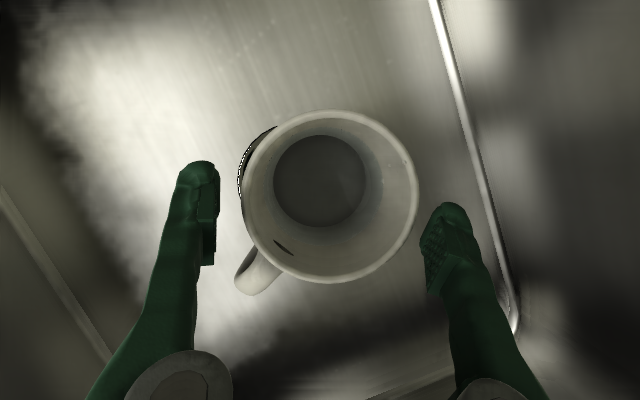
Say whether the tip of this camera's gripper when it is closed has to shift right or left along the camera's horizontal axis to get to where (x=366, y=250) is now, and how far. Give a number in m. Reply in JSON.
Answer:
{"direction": "right", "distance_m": 0.021}

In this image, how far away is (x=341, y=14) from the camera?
19.5cm

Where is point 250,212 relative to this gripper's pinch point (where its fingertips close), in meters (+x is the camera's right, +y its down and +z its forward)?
(-0.034, 0.002, -0.015)

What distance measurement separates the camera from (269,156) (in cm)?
14.4

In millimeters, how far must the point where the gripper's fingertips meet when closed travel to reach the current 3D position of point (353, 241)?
38

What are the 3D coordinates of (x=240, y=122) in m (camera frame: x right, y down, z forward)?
(-0.059, -0.057, 0.204)

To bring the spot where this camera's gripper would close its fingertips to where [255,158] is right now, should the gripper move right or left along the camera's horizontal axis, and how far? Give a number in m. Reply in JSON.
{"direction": "left", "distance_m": 0.031}

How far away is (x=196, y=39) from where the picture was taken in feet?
0.63

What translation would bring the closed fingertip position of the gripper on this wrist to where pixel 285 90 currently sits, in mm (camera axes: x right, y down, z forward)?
(-29, -84, 66)

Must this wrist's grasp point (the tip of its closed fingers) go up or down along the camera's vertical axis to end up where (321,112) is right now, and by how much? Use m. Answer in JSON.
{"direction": "up", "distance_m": 0.040}

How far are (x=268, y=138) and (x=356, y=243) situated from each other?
0.259 feet

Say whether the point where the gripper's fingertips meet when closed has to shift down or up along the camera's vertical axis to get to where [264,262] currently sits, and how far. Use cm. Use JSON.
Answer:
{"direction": "down", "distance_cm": 2.7}

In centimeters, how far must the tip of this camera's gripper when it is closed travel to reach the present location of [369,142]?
4.3

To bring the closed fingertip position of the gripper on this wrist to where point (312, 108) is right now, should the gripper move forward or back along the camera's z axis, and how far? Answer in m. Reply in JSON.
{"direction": "forward", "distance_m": 0.070}

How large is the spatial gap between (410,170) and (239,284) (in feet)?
0.33

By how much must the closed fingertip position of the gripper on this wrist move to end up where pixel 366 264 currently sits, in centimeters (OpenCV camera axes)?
(1.9, 2.8, -0.3)

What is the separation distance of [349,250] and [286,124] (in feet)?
0.26

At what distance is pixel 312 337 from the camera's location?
242 millimetres

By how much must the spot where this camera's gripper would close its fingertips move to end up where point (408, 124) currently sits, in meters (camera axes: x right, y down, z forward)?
(0.065, -0.062, 0.078)

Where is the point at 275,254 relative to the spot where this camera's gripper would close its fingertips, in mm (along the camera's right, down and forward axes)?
(-24, 22, -9)
